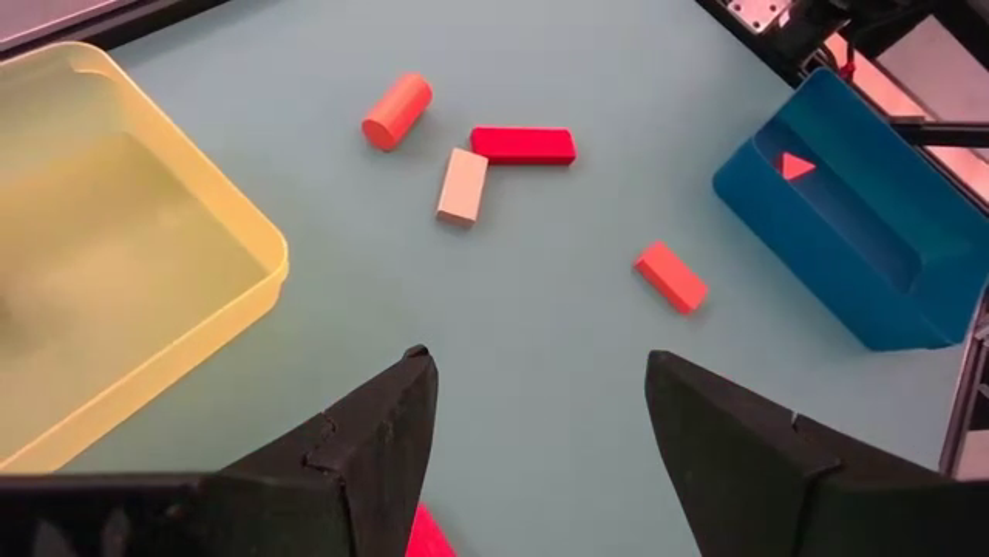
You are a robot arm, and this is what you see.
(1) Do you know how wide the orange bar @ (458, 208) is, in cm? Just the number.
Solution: 2.9
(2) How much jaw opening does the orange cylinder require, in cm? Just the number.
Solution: 2.8
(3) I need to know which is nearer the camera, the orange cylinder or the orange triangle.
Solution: orange cylinder
